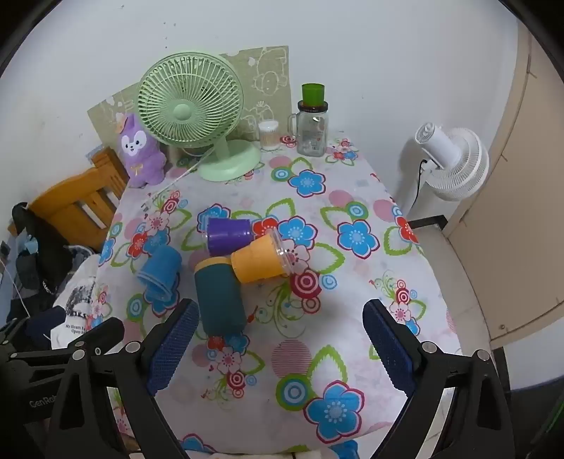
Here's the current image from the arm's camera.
**Suppose the blue cup at (160, 270) is rotated so it points at the white fan at (455, 162). Does it then point left or right in the camera's view?
A) right
B) left**
A) right

**For a person facing the camera, which one is on their left, the blue cup at (160, 270) or the white fan at (455, 162)?
A) the white fan
B) the blue cup**
A) the white fan

**Compared with the white fan at (455, 162), does the orange cup at (259, 261) have more room between it and the photo's bottom edge?
A) no
B) yes**
A) no

**To bring the camera into contact with one of the orange cup at (259, 261) or the white fan at (455, 162), which needs more travel?
A) the white fan
B) the orange cup**
A) the white fan

